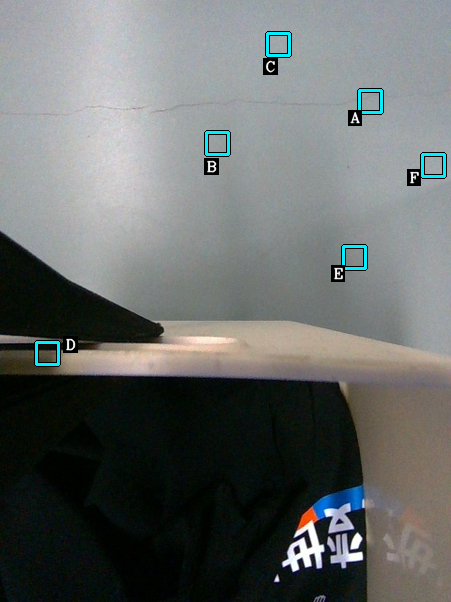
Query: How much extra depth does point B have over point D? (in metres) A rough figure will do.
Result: 0.26 m
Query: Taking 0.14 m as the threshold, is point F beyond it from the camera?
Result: yep
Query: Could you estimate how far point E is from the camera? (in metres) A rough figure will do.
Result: 0.34 m
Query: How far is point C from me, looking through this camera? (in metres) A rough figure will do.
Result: 0.33 m
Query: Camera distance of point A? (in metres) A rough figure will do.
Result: 0.33 m
